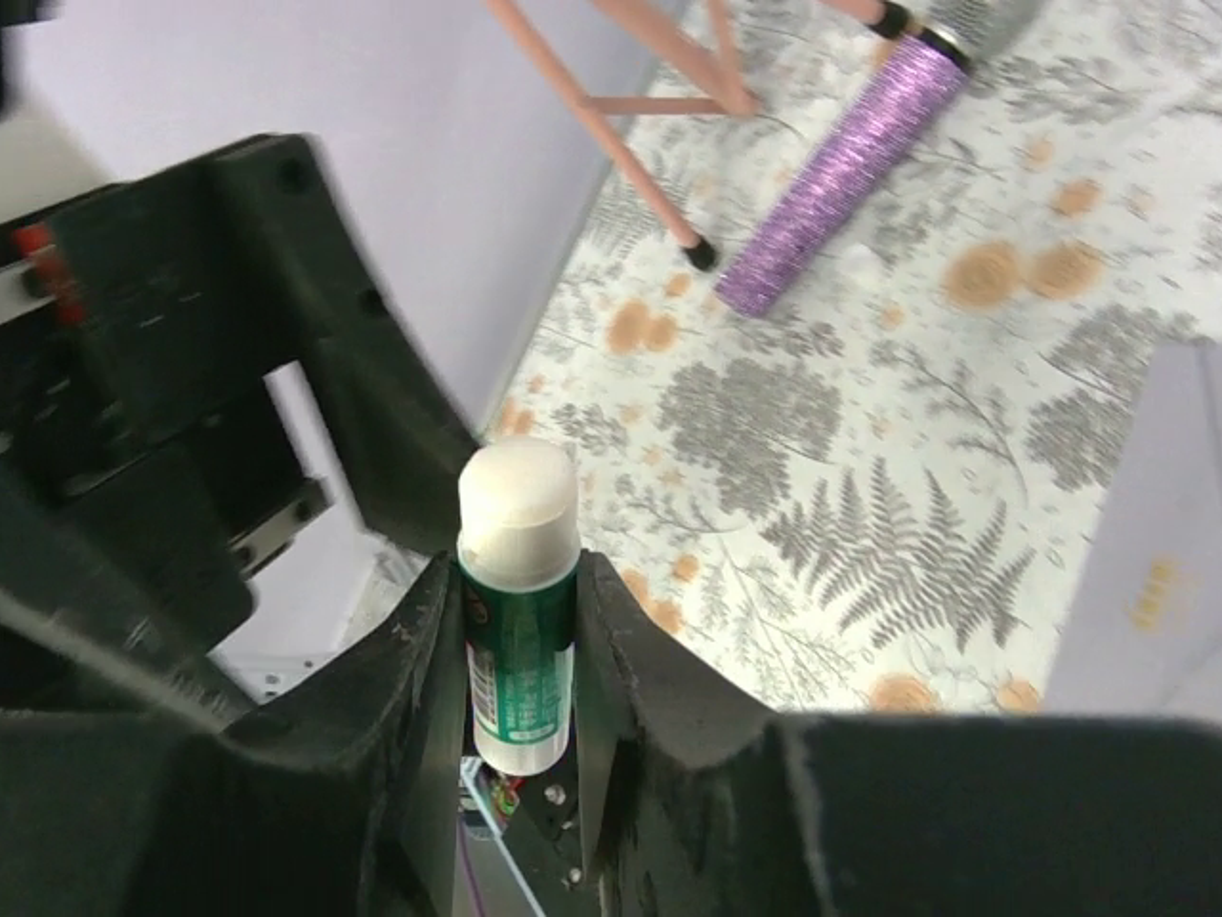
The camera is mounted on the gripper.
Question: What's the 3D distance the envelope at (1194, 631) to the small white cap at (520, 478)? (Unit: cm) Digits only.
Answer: 35.6

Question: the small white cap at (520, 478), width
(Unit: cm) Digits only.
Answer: 1.7

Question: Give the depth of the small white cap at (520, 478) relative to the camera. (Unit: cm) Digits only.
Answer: 12.0

